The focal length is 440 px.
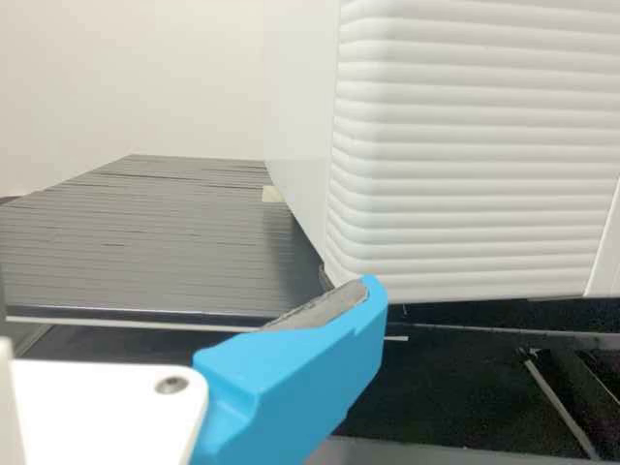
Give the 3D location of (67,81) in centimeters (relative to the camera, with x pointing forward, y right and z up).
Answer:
(62.8, -34.7, 21.5)

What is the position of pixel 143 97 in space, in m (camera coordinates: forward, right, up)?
(0.634, -0.240, 0.194)

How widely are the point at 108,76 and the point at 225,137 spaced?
0.182m

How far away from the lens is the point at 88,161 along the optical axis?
0.666 metres

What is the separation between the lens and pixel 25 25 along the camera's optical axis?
60.3cm

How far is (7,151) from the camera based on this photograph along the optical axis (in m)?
0.662

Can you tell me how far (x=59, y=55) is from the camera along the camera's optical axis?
61.6 centimetres

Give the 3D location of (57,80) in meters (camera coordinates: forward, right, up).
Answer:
(0.628, -0.361, 0.216)

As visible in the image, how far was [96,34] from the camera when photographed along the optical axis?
607mm

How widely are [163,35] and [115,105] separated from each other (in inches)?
4.81

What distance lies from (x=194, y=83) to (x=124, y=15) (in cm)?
12.4

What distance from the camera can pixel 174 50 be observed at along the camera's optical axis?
0.614 meters

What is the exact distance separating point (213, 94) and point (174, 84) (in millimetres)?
56

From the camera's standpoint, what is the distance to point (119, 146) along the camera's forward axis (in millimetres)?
658

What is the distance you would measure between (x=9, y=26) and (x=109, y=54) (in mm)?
143

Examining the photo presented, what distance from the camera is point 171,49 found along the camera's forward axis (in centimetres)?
61.3

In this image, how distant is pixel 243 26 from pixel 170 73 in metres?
0.123

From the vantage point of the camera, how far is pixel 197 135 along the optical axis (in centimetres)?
65.1
